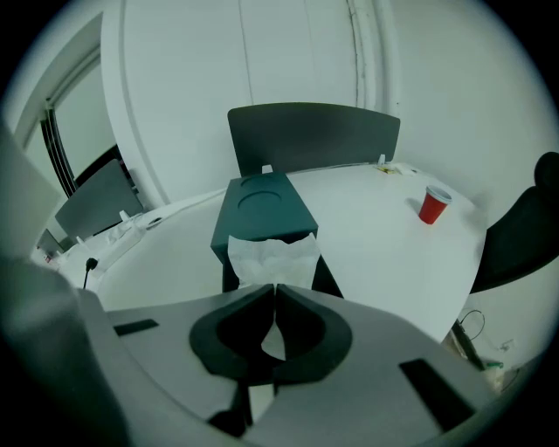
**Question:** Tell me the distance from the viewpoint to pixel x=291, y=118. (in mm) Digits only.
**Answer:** 368

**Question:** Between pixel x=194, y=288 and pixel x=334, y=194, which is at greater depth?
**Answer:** pixel x=334, y=194

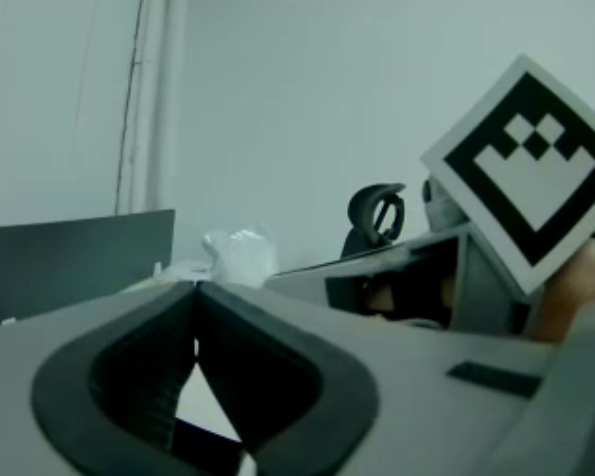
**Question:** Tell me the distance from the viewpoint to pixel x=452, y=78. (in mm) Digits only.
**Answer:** 1174

